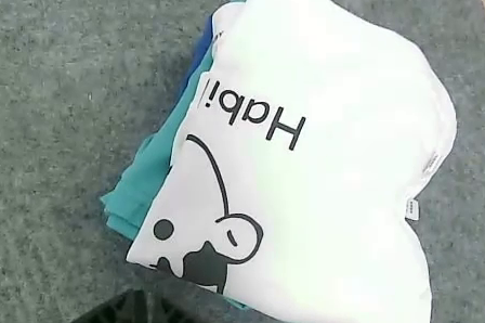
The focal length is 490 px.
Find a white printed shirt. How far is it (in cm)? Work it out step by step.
Pixel: (311, 160)
Opposite edges: (269, 315), (380, 27)
Apparent size = √((380 - 269)² + (315 - 27)²) = 309 px
Actual size ≈ 16.6 cm
Distance = focal length × actual size / apparent size = 490 × 16.6 / 309 = 26.3 cm
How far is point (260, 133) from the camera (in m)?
0.256
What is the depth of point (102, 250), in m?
0.290
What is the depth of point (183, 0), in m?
0.339
